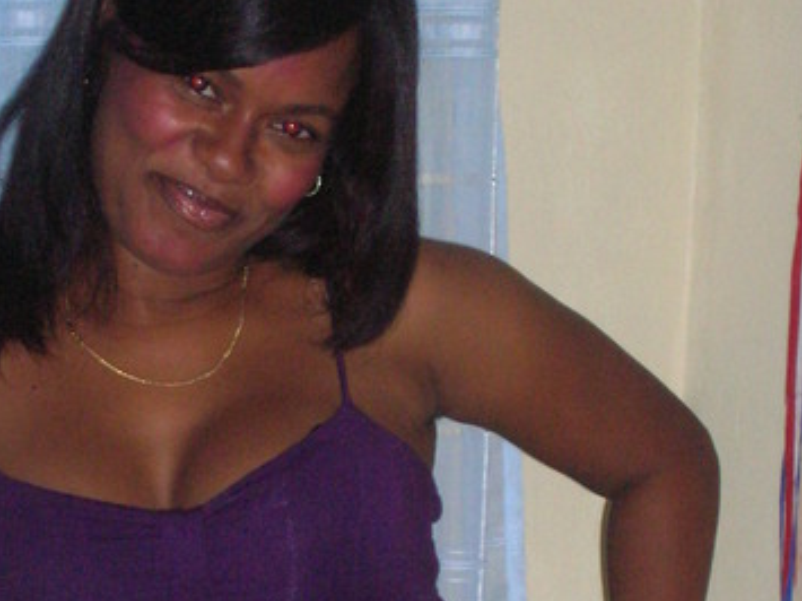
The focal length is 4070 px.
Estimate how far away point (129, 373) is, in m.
2.31
